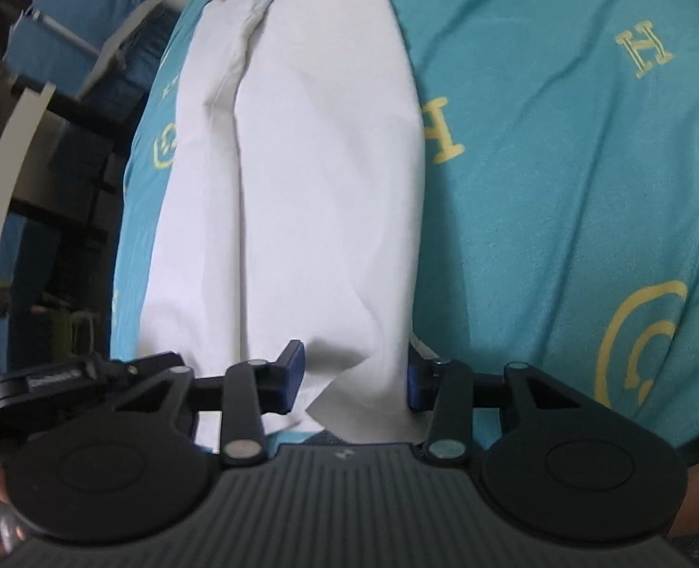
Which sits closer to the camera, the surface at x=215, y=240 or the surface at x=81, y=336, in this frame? the surface at x=215, y=240
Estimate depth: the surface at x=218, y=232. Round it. About 10 inches from the camera.
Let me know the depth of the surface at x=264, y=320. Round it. Somewhere near 8 inches.
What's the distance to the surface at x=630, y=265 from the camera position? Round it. Roughly 5 inches from the viewpoint.
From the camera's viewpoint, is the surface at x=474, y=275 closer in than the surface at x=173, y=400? no
